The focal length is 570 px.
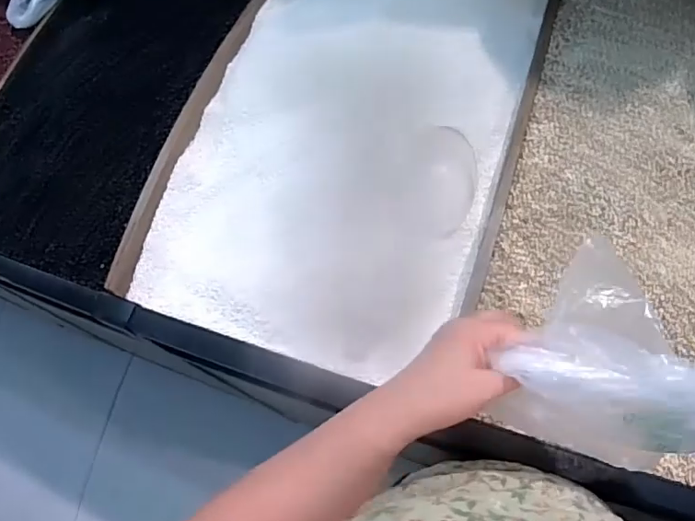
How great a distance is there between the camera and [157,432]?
142.8cm

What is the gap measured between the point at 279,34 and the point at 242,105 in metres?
0.121

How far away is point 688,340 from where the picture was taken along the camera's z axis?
523 mm

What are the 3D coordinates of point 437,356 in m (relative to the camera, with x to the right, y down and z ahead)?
(0.064, 0.067, 0.397)

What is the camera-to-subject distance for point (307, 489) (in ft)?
1.214

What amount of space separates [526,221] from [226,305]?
0.343m

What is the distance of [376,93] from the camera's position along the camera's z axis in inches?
25.80

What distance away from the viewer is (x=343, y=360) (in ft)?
1.928

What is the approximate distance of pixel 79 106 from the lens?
745mm

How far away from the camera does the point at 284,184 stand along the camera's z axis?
64.1cm

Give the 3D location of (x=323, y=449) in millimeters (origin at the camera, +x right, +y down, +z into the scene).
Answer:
(-17, 131, 381)

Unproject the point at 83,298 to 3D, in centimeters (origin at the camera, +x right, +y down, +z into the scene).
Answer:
(-33.5, 4.0, 66.4)

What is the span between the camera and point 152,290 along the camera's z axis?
2.138 feet

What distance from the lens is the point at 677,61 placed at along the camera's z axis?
62.8 cm
